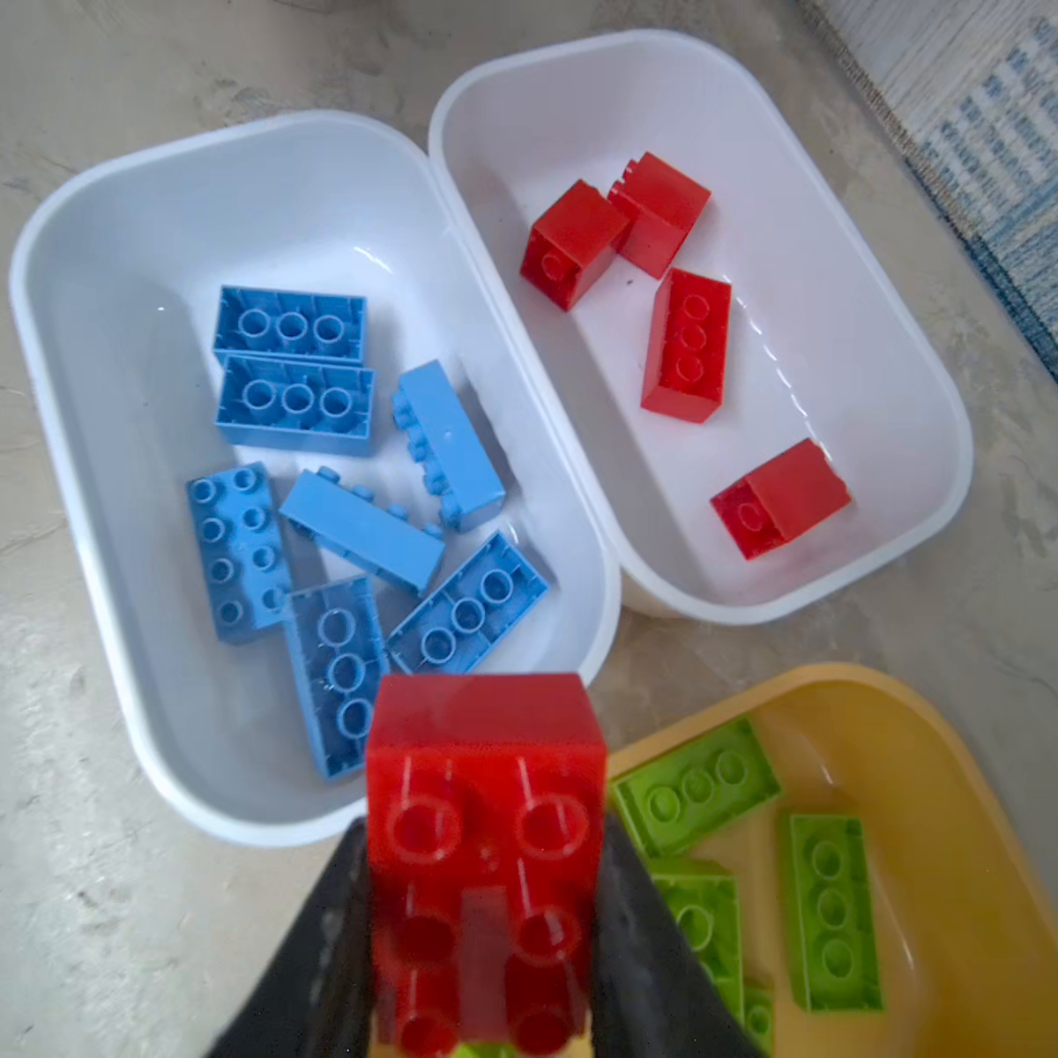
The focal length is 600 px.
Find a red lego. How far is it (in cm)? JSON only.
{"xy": [488, 758], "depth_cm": 7.6}
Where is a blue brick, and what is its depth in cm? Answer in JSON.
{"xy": [471, 611], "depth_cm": 24.2}
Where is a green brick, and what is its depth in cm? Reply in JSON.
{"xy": [830, 909], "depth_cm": 23.6}
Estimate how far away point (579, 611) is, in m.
0.222
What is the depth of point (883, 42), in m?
0.377
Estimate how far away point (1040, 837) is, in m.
0.261
